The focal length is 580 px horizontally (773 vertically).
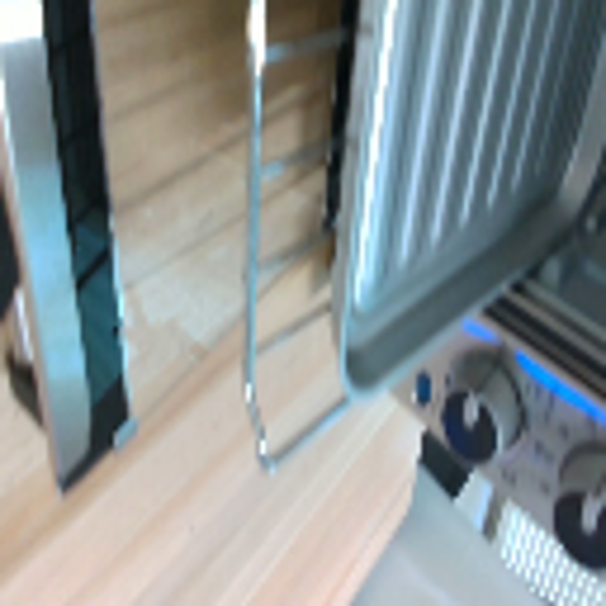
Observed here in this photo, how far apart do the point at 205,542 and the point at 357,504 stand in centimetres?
22.6

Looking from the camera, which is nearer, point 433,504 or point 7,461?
point 7,461

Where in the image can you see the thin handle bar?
(258, 215)

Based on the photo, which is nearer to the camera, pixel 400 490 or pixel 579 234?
pixel 579 234

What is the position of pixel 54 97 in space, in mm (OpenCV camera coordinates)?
(-64, -39, 152)

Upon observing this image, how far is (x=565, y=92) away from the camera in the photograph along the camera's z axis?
0.285 meters

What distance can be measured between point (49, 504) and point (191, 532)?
0.361ft

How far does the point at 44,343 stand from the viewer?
0.171 meters

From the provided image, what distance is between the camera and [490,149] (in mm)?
253

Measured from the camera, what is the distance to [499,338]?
0.278m

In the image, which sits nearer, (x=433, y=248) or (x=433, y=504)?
(x=433, y=248)

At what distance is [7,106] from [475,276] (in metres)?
0.195

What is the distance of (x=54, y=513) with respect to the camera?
256 millimetres

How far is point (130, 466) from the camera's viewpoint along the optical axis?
28.5 centimetres

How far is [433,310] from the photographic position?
0.804 feet

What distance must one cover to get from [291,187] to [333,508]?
274 mm

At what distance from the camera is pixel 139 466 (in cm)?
29.0

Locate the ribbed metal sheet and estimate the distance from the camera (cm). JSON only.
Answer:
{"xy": [475, 168], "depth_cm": 25.0}

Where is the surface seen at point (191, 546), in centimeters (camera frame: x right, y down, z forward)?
(-6.7, 11.0, 35.1)
